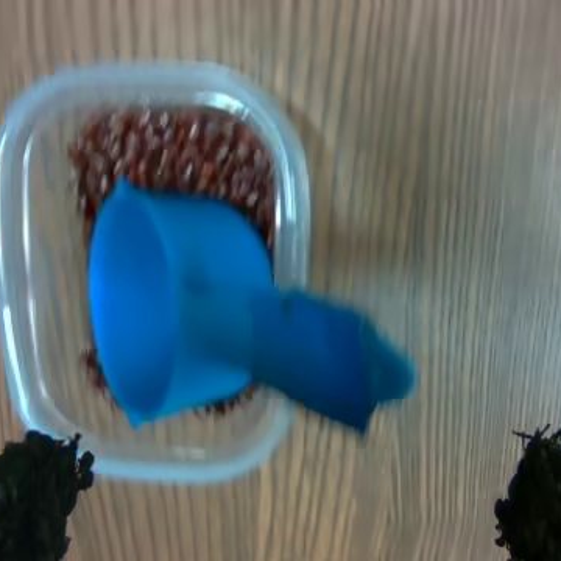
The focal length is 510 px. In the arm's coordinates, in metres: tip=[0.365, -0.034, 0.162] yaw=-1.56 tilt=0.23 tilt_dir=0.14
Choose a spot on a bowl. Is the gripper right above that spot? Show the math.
Bowl: pixel (190, 449)
Spot straight below the gripper: (301, 418)
Error right in the image ≈ -0.049 m
Error up in the image ≈ -0.059 m
Image right, in the arm's axes = (cos(yaw), sin(yaw)) = (cos(-1.56), sin(-1.56)) = (0.011, -1.000)
Image up, in the arm's axes = (-sin(yaw), cos(yaw)) = (1.000, 0.011)
Move = error right * image right + error up * image up = -0.049 * (0.011, -1.000) + (-0.059) * (1.000, 0.011) = (-0.060, 0.048) m
Goal = tip + move = (0.365, -0.034) + (-0.060, 0.048) = (0.305, 0.014) m
Distance to move = sqrt((-0.060)^2 + 0.048^2) = 0.077 m
Lined up (within 0.02 m)? 0.077 >= 0.02, so no
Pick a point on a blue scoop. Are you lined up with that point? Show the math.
Blue scoop: pixel (201, 332)
Spot straight below the gripper: (301, 418)
Error right in the image ≈ -0.033 m
Error up in the image ≈ 0.003 m
Image right, in the arm's axes = (cos(yaw), sin(yaw)) = (cos(-1.56), sin(-1.56)) = (0.011, -1.000)
Image up, in the arm's axes = (-sin(yaw), cos(yaw)) = (1.000, 0.011)
Move = error right * image right + error up * image up = -0.033 * (0.011, -1.000) + 0.003 * (1.000, 0.011) = (0.003, 0.033) m
Goal = tip + move = (0.365, -0.034) + (0.003, 0.033) = (0.368, -0.001) m
Distance to move = sqrt(0.003^2 + 0.033^2) = 0.033 m
Lined up (within 0.02 m)? 0.033 >= 0.02, so no
